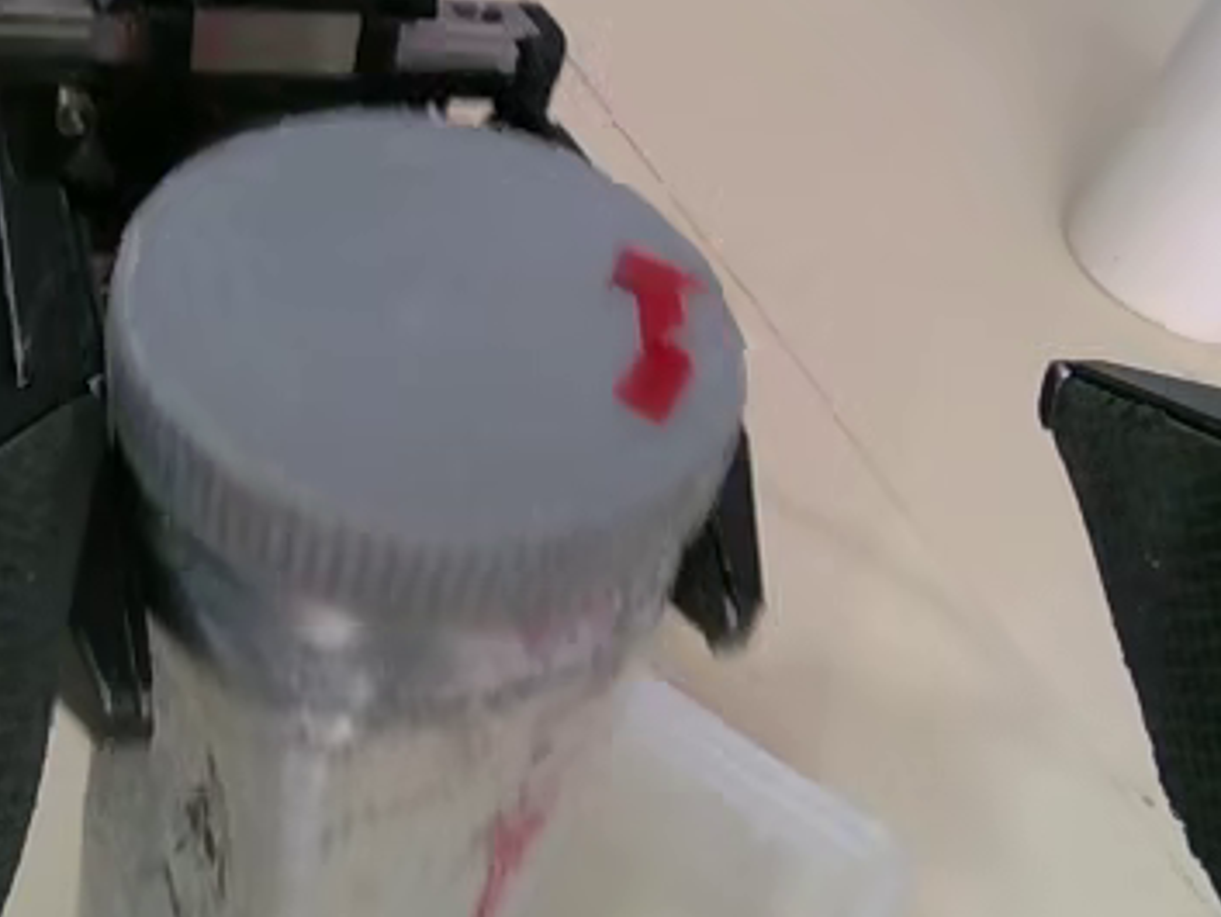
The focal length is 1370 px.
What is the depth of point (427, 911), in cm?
11.4
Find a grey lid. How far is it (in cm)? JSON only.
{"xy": [375, 327], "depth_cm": 9.6}
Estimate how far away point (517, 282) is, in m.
0.102
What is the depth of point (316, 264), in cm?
10.0
